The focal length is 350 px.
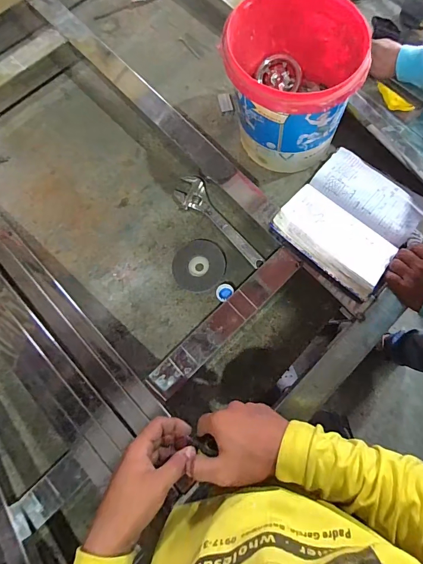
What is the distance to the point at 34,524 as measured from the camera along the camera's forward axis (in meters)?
0.59

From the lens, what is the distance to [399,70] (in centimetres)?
60.4

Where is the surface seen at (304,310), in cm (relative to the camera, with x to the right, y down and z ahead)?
(17.5, 4.7, 63.7)

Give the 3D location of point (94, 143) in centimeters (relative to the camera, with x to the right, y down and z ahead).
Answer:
(-24.0, -30.1, 77.0)

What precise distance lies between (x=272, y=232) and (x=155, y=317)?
10.52 inches

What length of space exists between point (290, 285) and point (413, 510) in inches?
14.52

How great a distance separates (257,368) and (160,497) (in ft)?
0.88

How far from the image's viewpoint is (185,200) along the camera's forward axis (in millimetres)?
712

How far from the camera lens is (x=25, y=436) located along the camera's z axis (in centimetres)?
68.6

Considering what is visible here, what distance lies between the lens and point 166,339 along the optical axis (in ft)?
2.22

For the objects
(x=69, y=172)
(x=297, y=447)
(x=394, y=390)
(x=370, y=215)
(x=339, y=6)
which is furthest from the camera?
(x=394, y=390)

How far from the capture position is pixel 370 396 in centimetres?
130.9

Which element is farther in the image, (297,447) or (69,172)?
(69,172)

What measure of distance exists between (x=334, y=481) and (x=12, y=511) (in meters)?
0.47

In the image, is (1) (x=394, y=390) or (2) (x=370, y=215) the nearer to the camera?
(2) (x=370, y=215)

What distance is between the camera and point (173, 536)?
0.43 m

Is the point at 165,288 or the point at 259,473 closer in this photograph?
the point at 259,473

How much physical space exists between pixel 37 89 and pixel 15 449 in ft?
2.33

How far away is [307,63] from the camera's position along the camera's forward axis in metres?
0.64

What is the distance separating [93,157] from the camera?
0.76m

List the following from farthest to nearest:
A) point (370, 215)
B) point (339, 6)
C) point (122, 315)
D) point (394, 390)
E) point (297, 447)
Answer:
point (394, 390) → point (122, 315) → point (370, 215) → point (339, 6) → point (297, 447)

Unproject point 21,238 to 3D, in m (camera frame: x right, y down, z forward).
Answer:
(-0.359, -0.092, 0.744)

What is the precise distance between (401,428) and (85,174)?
1.34m
